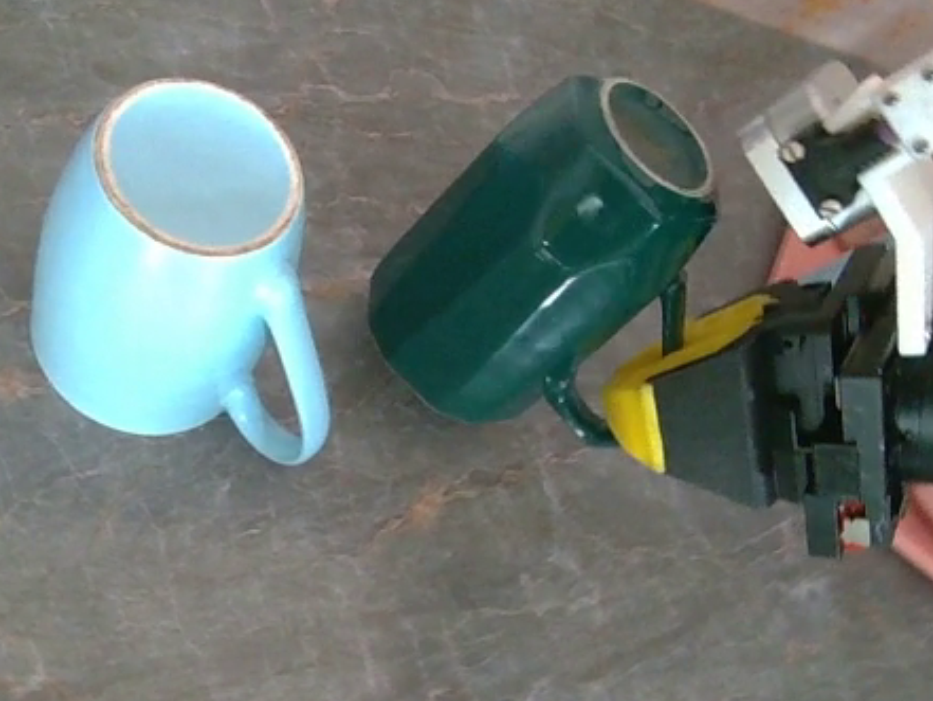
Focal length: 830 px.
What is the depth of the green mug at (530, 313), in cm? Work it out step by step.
True size ≈ 12.4 cm
Endpoints: (441, 412), (695, 131)
Size in the image = √((695 − 441)² + (412 − 131)²) = 379 px
Distance = focal length × true size / size in the image = 830 × 12.4 / 379 = 27.2 cm
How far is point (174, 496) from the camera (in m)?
0.300
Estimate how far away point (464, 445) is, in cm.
35.1
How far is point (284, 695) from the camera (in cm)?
29.2
